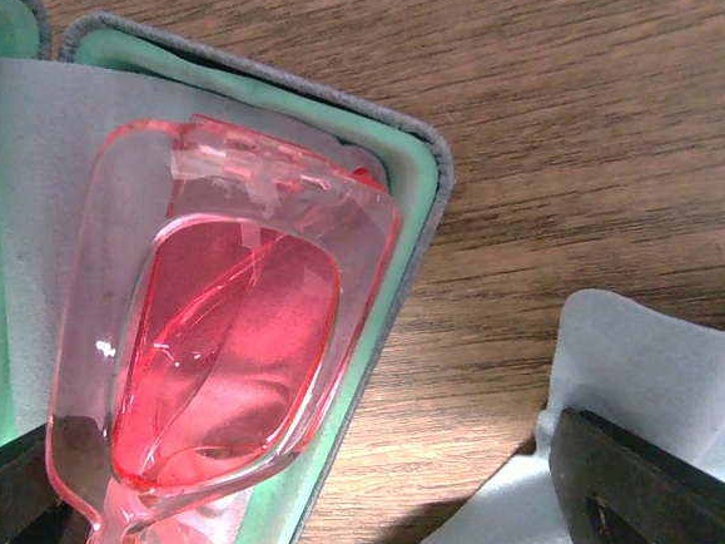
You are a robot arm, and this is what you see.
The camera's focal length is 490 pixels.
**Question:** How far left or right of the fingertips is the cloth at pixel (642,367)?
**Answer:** Right by 55 millimetres.

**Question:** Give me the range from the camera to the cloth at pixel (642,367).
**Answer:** Roughly 86 millimetres.

